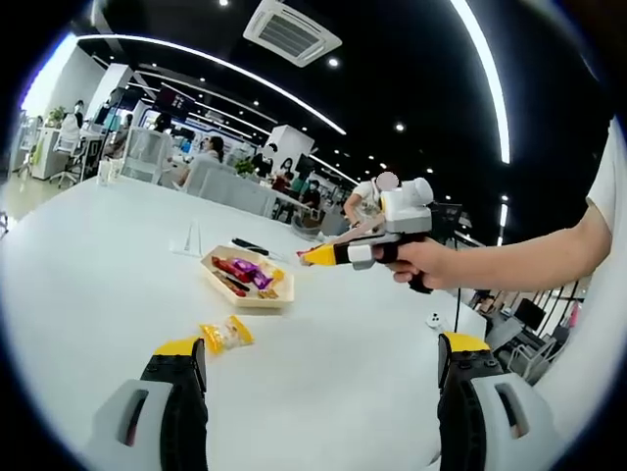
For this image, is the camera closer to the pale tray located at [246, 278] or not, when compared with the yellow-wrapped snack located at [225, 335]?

No.

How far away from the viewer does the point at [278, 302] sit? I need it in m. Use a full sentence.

Looking through the camera, the point at [278, 302] is about 0.367 m away.

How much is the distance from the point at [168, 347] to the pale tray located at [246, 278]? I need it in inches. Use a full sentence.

A straight line from the point at [168, 347] to the pale tray located at [246, 278] would be 13.8 in long.

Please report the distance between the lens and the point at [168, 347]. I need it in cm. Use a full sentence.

The z-distance from the camera to the point at [168, 347] is 7.3 cm.

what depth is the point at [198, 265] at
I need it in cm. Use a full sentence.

The point at [198, 265] has a depth from the camera of 38.9 cm.

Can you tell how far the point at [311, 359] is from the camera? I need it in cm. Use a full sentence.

Along the camera's viewing axis, the point at [311, 359] is 29.1 cm out.

